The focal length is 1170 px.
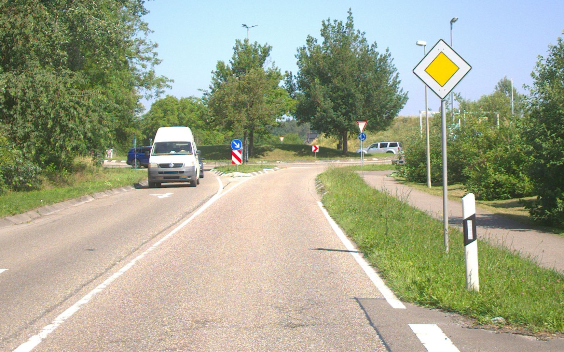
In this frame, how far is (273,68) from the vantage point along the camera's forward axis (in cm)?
7662

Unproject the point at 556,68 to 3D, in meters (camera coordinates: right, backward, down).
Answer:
(5.47, -23.33, -2.14)

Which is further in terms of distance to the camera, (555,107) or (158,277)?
(555,107)

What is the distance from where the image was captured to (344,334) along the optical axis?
9.52 metres

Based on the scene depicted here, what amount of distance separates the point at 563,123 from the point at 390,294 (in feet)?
41.5

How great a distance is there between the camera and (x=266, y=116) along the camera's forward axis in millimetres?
75836

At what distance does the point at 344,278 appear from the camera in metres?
13.3

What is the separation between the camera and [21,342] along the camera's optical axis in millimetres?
9169

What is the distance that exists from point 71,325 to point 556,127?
600 inches

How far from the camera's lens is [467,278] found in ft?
39.7

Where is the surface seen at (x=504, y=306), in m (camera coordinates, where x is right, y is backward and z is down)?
(1.94, -10.25, 1.13)

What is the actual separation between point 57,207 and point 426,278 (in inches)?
651

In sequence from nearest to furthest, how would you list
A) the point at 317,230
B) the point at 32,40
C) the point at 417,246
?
the point at 417,246
the point at 317,230
the point at 32,40

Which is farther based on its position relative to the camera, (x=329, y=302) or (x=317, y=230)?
(x=317, y=230)

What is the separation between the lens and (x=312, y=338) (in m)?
9.11

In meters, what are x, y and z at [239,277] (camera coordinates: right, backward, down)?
(-0.49, -13.35, 1.15)

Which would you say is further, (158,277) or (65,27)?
(65,27)

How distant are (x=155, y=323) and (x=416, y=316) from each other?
231 centimetres

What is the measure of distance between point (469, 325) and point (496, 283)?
136cm

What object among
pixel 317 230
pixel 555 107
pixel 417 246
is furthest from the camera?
pixel 555 107

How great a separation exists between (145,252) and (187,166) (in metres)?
29.4

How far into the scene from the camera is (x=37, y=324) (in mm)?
9936

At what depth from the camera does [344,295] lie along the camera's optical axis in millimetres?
11803
